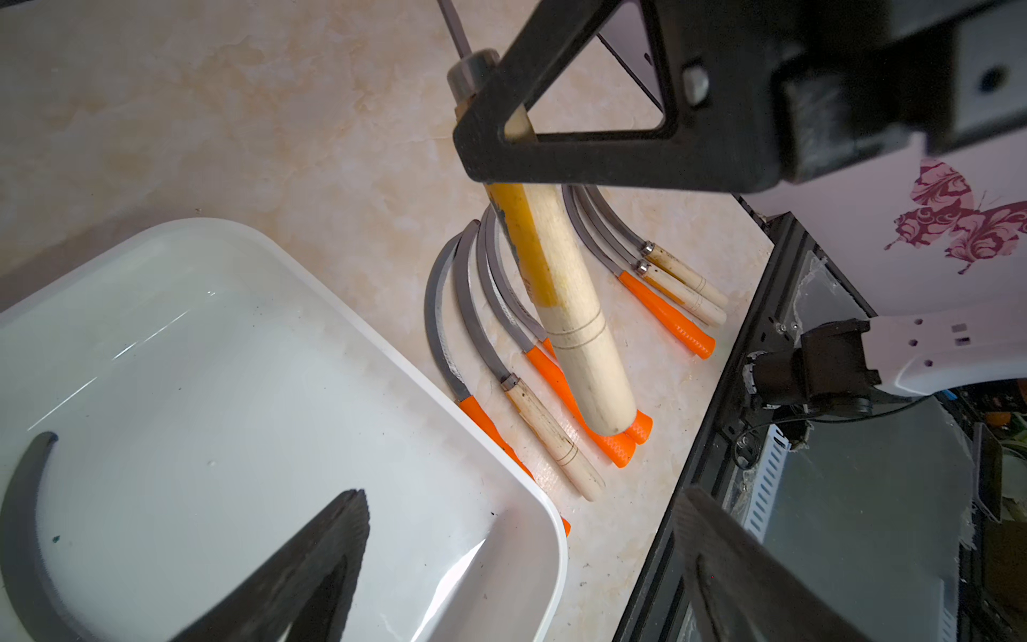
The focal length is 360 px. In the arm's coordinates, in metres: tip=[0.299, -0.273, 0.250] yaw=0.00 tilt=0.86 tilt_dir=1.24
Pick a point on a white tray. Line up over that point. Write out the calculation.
White tray: pixel (222, 397)
Where the gripper would land: (419, 460)
Gap right in the image ≈ -0.144 m
Gap up in the image ≈ 0.043 m
Image right, in the arm's axes = (cos(yaw), sin(yaw)) = (cos(0.00), sin(0.00)) = (1.000, 0.000)
Image up, in the arm's axes = (-sin(yaw), cos(yaw)) = (0.000, 1.000)
Move = gap right * image right + gap up * image up = -0.144 * (1.000, 0.000) + 0.043 * (0.000, 1.000) = (-0.144, 0.043) m
Target = tip + move = (0.299, -0.273) + (-0.144, 0.043) = (0.155, -0.230) m
Length of the move = sqrt((-0.144)^2 + 0.043^2) = 0.150 m
Already lined up (within 0.02 m)? 0.150 >= 0.02, so no
